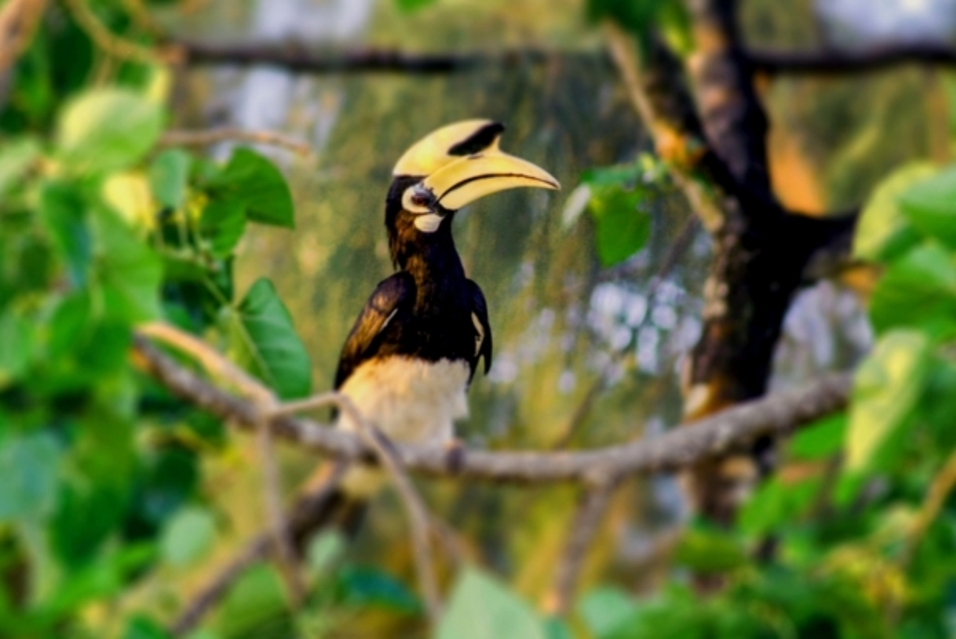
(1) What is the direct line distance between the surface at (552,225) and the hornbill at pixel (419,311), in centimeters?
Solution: 16.8 centimeters
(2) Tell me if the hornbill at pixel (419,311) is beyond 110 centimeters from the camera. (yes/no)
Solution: yes
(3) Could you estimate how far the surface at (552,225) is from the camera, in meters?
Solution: 1.807 meters
